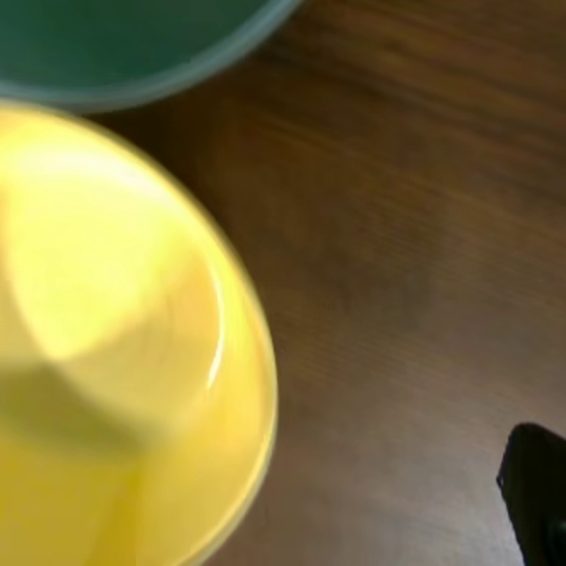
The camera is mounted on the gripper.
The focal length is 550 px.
Prompt: Does the yellow bowl seen at [0, 293] lie left or right of the jaws?
Response: left

Prompt: What depth would a depth sensor at the camera report for the yellow bowl seen at [0, 293] in cm?
Response: approx. 16.6 cm

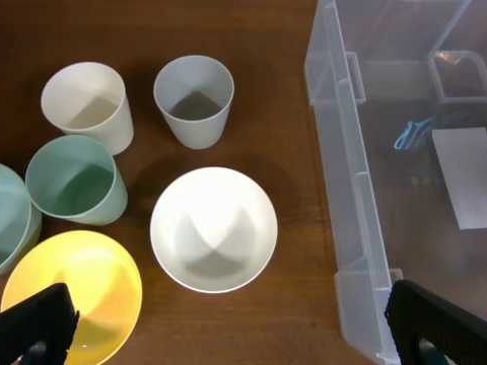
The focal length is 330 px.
Prompt: Does the green cup seen at [74, 180] lie left or right of the jaws?
Response: left

Prompt: What depth would a depth sensor at the camera report for the white cup seen at [85, 106] in cm?
Response: approx. 36.1 cm

